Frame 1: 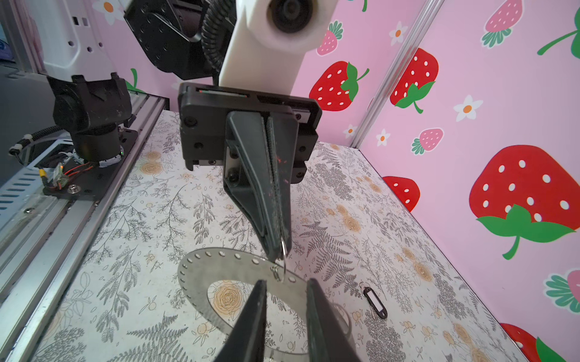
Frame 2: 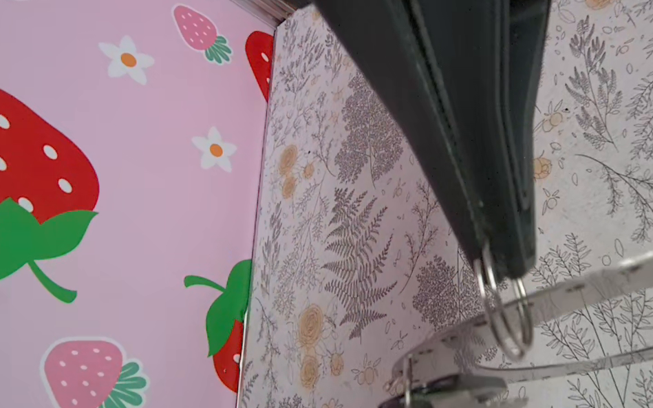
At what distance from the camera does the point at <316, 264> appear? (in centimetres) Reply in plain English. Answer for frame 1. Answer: Close to 37.0 cm.
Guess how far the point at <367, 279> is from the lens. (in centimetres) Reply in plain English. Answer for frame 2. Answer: It's 44.9 cm away.
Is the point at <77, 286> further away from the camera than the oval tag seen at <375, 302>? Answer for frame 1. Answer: nope
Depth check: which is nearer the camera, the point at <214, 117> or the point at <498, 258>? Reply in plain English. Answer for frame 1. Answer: I'd say the point at <214, 117>.
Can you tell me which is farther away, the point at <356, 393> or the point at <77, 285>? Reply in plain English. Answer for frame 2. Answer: Looks like the point at <77, 285>.
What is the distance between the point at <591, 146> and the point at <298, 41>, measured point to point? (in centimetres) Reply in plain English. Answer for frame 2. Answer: 49.7 cm
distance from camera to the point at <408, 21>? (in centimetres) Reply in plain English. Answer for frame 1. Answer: The point at <408, 21> sits about 65.4 cm away.
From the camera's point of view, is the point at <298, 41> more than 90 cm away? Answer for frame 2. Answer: nope
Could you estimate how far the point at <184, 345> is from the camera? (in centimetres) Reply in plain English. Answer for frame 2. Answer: Maybe 57.6 cm.
